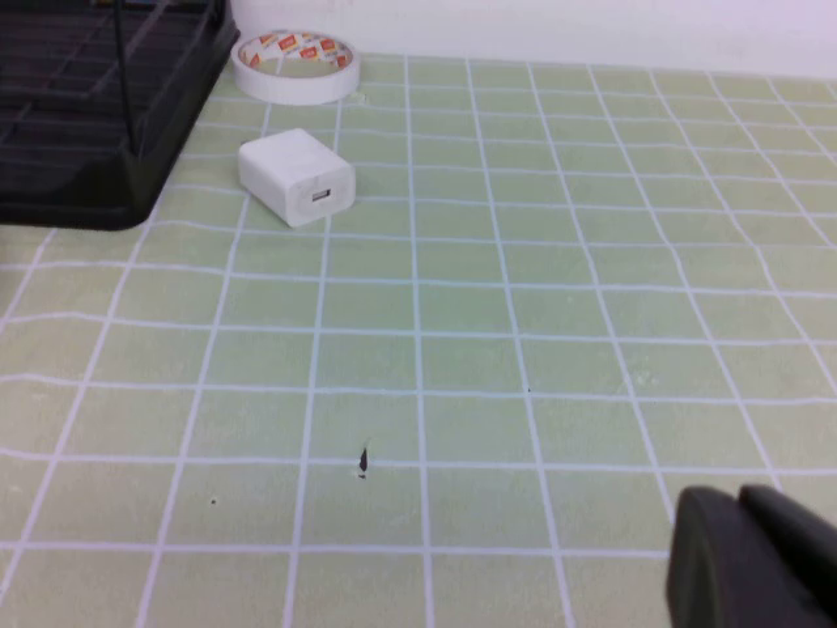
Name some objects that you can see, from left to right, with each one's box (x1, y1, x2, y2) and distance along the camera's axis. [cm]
- black plastic tray: [0, 0, 238, 229], 45.4 cm
- white tape roll: [231, 30, 361, 105], 61.2 cm
- white power adapter: [238, 128, 356, 228], 44.3 cm

